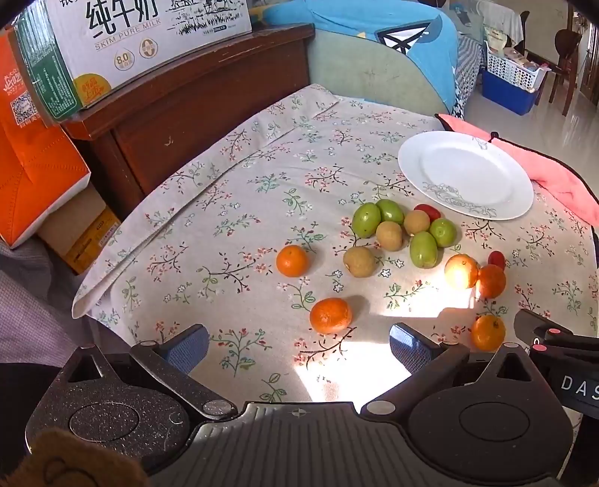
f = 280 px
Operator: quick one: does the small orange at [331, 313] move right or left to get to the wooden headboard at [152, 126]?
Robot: left
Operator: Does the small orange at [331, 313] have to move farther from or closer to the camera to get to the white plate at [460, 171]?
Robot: farther
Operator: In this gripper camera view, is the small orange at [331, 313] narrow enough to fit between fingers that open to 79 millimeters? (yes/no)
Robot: yes
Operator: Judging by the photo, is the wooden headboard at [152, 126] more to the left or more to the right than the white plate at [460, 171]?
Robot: left
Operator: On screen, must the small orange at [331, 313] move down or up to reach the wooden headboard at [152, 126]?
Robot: up
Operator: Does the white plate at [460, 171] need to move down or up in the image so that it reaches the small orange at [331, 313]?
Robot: down
